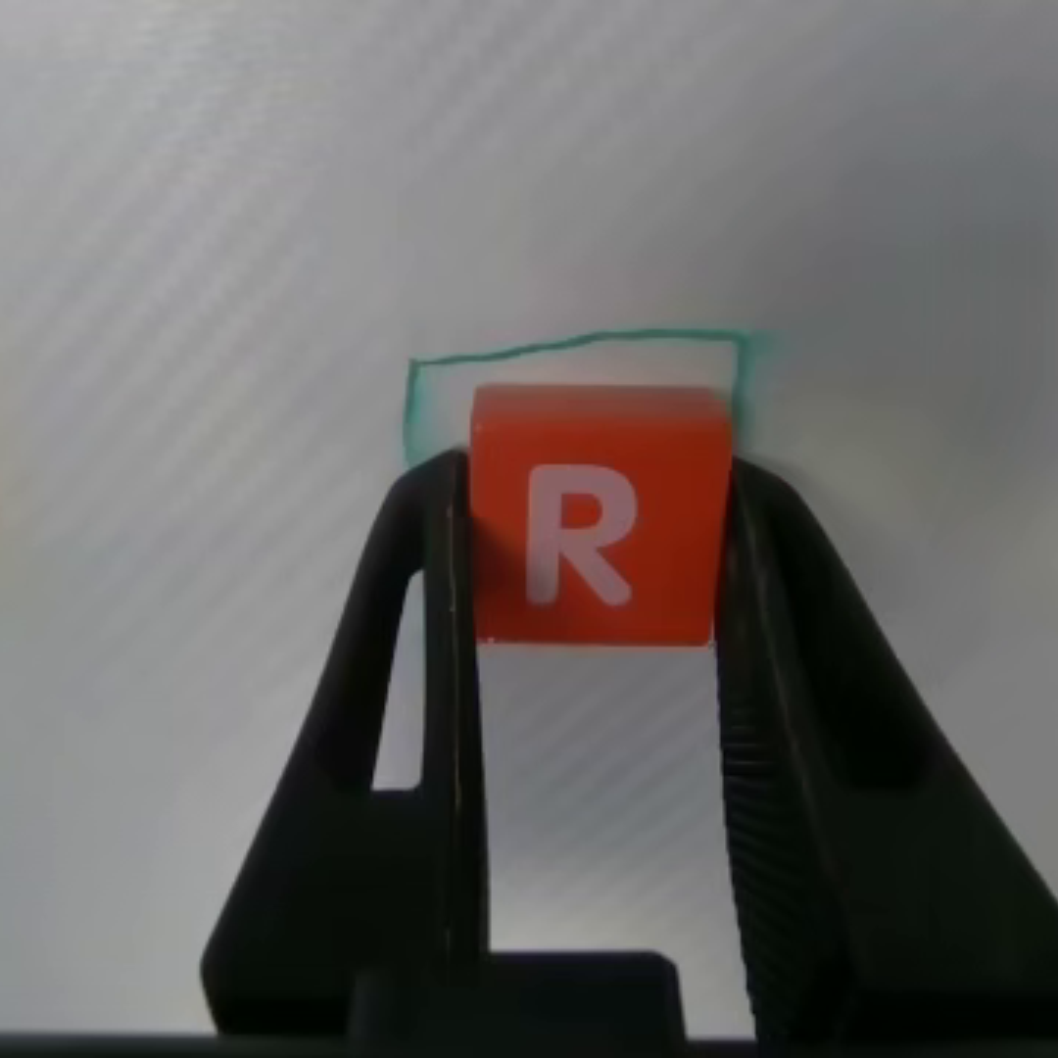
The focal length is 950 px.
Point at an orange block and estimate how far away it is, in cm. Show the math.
Position in the image: (595, 456)
Edge pixels: (472, 512), (725, 517)
Apparent span = √((725 - 472)² + (517 - 512)²) = 253 px
Real span ≈ 2.9 cm
Distance = focal length × real span / apparent span = 950 × 2.9 / 253 = 10.9 cm
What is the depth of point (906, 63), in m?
0.106
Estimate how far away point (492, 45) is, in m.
0.105
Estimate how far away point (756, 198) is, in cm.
11.1
